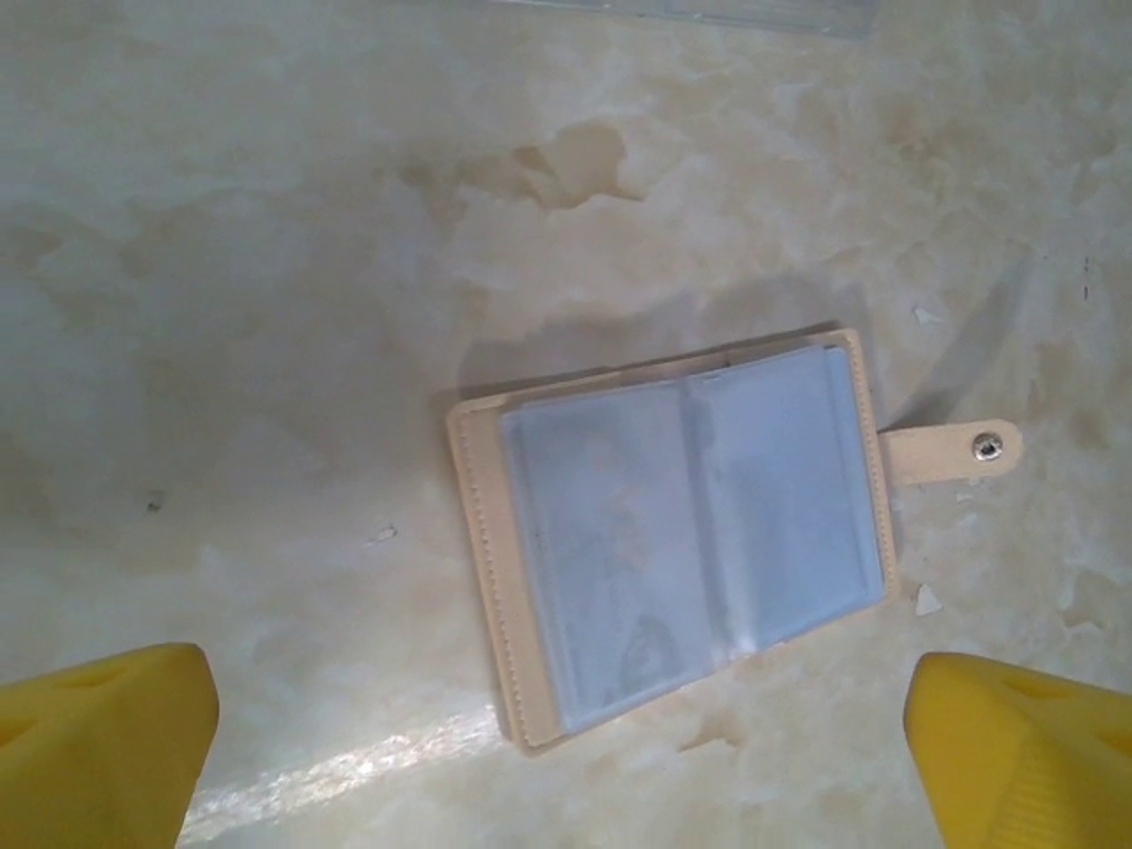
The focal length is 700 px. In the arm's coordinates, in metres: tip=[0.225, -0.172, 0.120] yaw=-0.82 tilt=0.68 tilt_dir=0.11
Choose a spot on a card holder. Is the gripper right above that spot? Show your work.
Card holder: at (678, 513)
Where the gripper would land: (386, 580)
Gap right in the picture ≈ 0.089 m
Gap up in the picture ≈ 0.017 m
Picture right, in the arm's axes = (cos(yaw), sin(yaw)) = (cos(-0.82), sin(-0.82)) = (0.682, -0.731)
Picture up, in the arm's axes = (-sin(yaw), cos(yaw)) = (0.731, 0.682)
Move = gap right · picture right + gap up · picture up = 0.089 · (0.682, -0.731) + 0.017 · (0.731, 0.682) = (0.073, -0.053) m
Goal = tip + move = (0.225, -0.172) + (0.073, -0.053) = (0.298, -0.225) m
Length of the move = √(0.073² + (-0.053)²) = 0.090 m
Lined up (within 0.02 m)? 0.090 ≥ 0.02, so no
